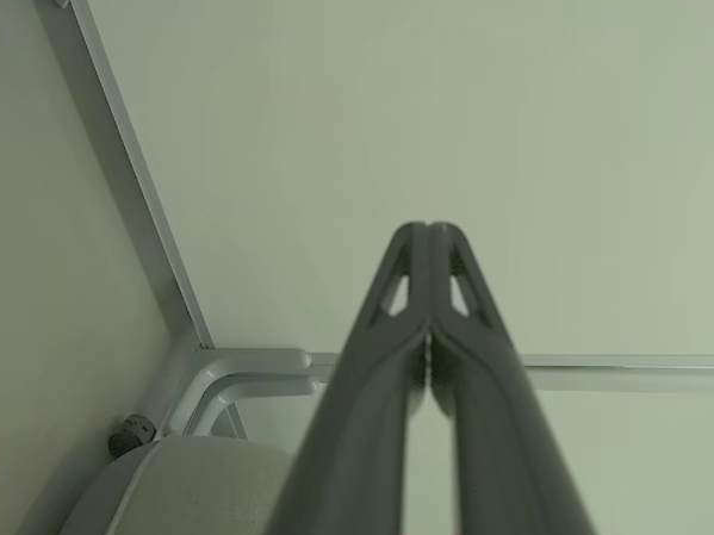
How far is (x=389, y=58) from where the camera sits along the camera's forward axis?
0.641 metres

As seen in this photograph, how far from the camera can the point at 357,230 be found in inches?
31.80

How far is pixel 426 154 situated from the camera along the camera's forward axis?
71.4 cm

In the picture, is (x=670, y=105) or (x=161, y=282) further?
(x=161, y=282)

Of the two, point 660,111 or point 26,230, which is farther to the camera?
point 26,230

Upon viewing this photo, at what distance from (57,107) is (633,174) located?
719 millimetres

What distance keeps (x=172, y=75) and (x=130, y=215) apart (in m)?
0.273

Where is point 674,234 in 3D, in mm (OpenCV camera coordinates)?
(416, -43, 726)

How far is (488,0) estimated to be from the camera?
581mm

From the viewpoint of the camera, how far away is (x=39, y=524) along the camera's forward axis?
74.3cm

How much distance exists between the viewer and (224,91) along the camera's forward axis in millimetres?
699

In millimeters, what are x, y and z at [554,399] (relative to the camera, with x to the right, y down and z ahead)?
(325, 215, 948)

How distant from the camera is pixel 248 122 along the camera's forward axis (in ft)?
2.371

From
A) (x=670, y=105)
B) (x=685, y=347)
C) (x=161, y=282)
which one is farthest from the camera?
(x=161, y=282)

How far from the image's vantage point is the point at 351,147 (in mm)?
724

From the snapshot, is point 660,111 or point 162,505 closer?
point 660,111

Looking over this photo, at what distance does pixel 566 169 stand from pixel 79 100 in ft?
2.081

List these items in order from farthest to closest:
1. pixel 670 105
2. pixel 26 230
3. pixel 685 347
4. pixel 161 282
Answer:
pixel 161 282, pixel 685 347, pixel 26 230, pixel 670 105

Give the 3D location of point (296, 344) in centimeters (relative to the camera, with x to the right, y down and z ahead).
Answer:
(-9.5, 12.3, 97.6)

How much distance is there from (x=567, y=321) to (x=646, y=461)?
37.2 cm

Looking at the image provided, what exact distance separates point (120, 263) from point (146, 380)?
19.6 cm

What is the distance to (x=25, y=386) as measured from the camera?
0.709 meters

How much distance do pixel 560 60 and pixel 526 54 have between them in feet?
0.128
